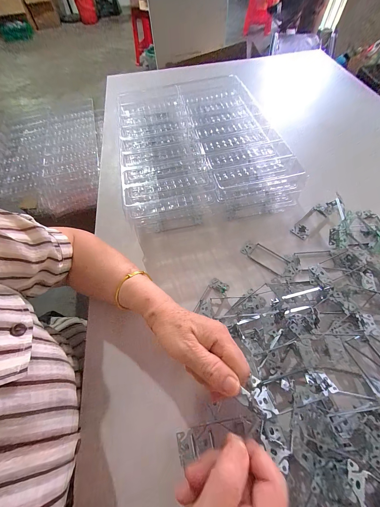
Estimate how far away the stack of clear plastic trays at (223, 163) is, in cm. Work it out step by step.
Edge pixels: (122, 201), (305, 171)
Real size: about 44.9 cm
Size in pixels = sqrt((305 - 122)^2 + (201 - 171)^2) = 185 px
Focal length: about 200 px
Depth = focal length * real size / size in pixels = 200 * 44.9 / 185 = 48.5 cm
